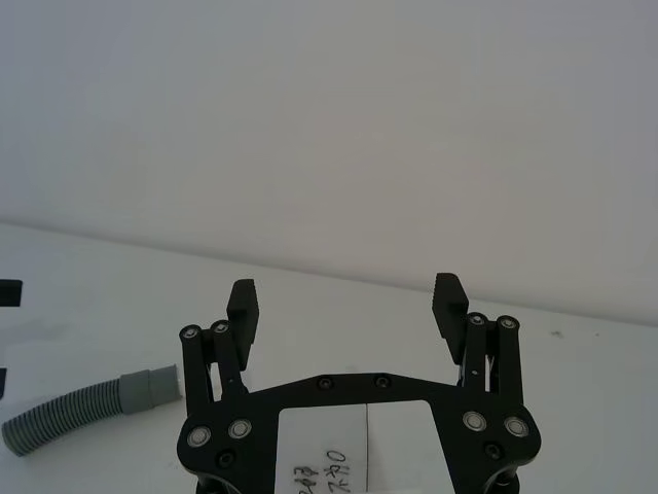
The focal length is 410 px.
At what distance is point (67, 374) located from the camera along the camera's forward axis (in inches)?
12.44

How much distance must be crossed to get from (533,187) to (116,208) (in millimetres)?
446

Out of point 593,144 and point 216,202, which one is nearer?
point 593,144

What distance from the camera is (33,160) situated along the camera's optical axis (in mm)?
457

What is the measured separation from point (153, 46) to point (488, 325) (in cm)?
37.9

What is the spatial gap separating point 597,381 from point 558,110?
0.226 meters

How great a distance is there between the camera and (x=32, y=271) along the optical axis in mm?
421

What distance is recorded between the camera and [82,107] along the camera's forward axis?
0.414m

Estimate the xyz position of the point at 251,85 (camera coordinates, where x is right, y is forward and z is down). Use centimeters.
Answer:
(-7.2, 36.6, -14.6)

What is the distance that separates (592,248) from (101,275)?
19.26 inches

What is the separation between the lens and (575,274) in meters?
0.388

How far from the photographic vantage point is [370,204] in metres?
0.400

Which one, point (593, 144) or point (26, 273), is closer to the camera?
point (593, 144)

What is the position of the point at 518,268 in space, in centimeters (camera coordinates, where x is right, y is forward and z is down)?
(18.4, 39.5, 2.1)

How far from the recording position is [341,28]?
0.325 meters

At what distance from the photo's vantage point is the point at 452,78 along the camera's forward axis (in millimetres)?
326

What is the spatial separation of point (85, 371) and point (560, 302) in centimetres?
44.0

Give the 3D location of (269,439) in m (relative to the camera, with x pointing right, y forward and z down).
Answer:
(-0.016, 0.103, 0.049)

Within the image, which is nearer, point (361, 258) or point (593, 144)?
point (593, 144)

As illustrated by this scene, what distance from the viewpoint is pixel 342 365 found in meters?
0.337

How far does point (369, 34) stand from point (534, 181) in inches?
7.42
